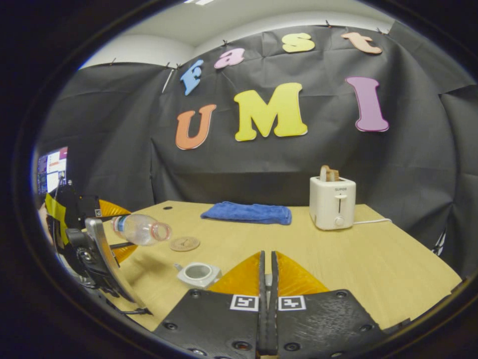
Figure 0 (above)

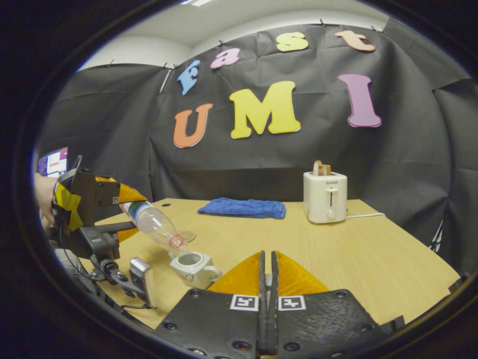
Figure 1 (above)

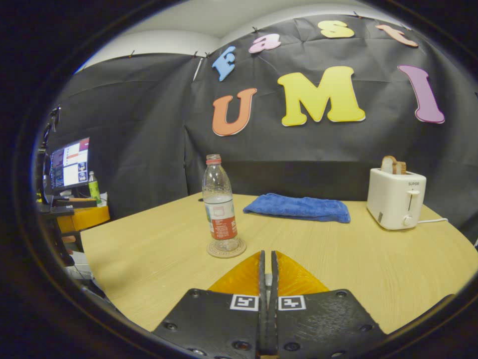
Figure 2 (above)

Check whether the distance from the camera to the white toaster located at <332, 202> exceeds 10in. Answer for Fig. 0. yes
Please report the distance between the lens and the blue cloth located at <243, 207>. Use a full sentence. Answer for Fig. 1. The estimated depth of the blue cloth located at <243, 207> from the camera is 24.6in.
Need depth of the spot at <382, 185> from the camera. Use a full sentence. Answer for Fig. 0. The spot at <382, 185> is at a depth of 18.0in.
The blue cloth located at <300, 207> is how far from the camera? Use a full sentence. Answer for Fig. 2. The blue cloth located at <300, 207> lies at roughly 19.2in from the camera.
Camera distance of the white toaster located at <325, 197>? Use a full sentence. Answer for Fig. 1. The image puts the white toaster located at <325, 197> at a depth of 16.0in.
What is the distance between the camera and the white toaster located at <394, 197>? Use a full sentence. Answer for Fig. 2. Measured from the camera, the white toaster located at <394, 197> is 9.2in away.
